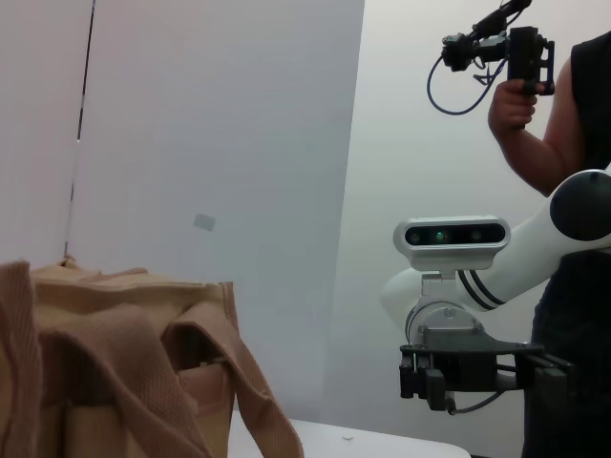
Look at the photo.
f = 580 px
The spot at column 391, row 100 — depth?
Somewhere near 178.4 centimetres.
Please report the distance between the lens and the spot at column 344, row 298.
Approximately 176.7 centimetres.
the camera and the spot at column 61, row 55 more than 100 centimetres apart?
nope
How far does the camera sit from the spot at column 65, row 64?
Depth: 79.2 centimetres.
Tell me the distance from the viewpoint to the spot at column 81, row 163.
I'd estimate 84.6 centimetres.
Find the depth of the spot at column 120, row 58.
The depth is 85.2 centimetres.
